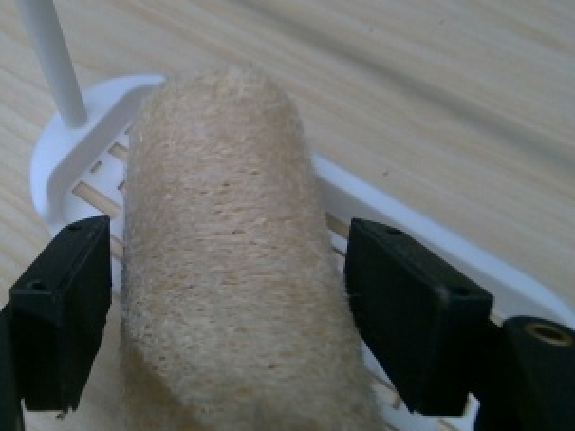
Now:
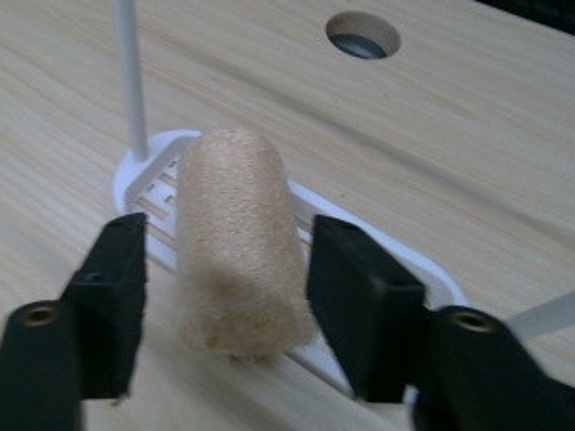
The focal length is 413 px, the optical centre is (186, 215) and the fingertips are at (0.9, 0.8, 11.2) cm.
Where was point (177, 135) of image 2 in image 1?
[135, 84]
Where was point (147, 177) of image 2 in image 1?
[88, 152]
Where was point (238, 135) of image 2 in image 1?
[229, 81]
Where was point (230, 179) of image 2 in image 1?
[218, 161]
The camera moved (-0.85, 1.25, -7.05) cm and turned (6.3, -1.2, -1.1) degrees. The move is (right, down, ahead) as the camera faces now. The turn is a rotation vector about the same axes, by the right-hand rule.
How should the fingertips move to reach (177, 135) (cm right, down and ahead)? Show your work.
Match in image 1: (135, 84)
Lens distortion: small
With the camera's turn undone = (135, 84) rotated by (-6.3, 1.2, 1.1) degrees = (147, 132)
Parallax in x = 147 - 177 = -30 px
Pixels from centre = 147 - 186 = -39 px
Depth = (focal length · move right - pixels from centre · move ahead) / parallax = (413 · (-0.85) - (-39) · (-7.05)) / (-30) = (-351.05 - 274.95) / (-30) = -626 / (-30) = 20.9 cm
Right of the camera = (x - centre x) · depth / focal length = (177 - 186) · 20.9 / 413 = -0.5 cm
Down from the camera = (y - centre y) · depth / focal length = (135 - 215) · 20.9 / 413 = -4.0 cm
Offset = (right, down, depth) - fingertips = (-0.5, -4.0, 20.9) - (0.9, 0.8, 11.2) = (-1.4, -4.8, 9.7) cm
If I closed now, would that point be between the fingertips? no
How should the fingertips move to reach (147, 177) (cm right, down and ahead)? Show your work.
Match in image 1: (88, 152)
Lens distortion: small
With the camera's turn undone = (88, 152) rotated by (-6.3, 1.2, 1.1) degrees = (99, 196)
Parallax in x = 99 - 147 = -48 px
Pixels from centre = 99 - 186 = -87 px
Depth = (focal length · move right - pixels from centre · move ahead) / parallax = (413 · (-0.85) - (-87) · (-7.05)) / (-48) = (-351.05 - 613.35) / (-48) = -964.4 / (-48) = 20.1 cm
Right of the camera = (x - centre x) · depth / focal length = (147 - 186) · 20.1 / 413 = -1.9 cm
Down from the camera = (y - centre y) · depth / focal length = (177 - 215) · 20.1 / 413 = -1.8 cm
Offset = (right, down, depth) - fingertips = (-1.9, -1.8, 20.1) - (0.9, 0.8, 11.2) = (-2.8, -2.6, 8.9) cm
If I closed now, would that point be between the fingertips? no
